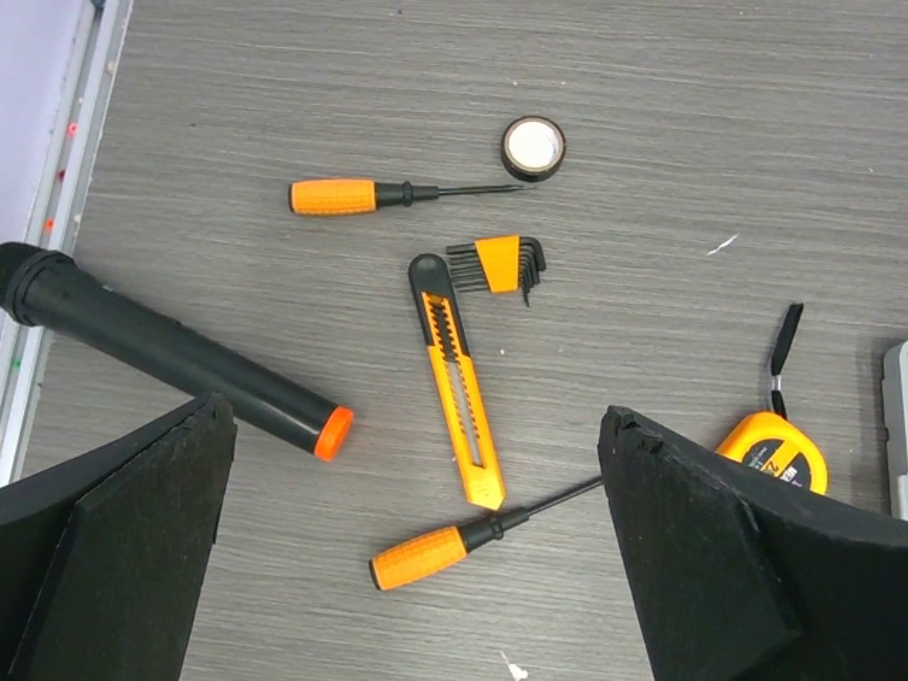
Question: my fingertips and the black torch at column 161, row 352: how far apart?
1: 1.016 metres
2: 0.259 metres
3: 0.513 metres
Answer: 2

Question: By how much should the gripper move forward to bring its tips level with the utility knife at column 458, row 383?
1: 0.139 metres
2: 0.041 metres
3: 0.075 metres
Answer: 1

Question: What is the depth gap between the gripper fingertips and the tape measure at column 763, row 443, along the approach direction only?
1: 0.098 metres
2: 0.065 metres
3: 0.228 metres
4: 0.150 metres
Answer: 1

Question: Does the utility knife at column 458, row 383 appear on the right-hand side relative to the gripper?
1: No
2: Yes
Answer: 2

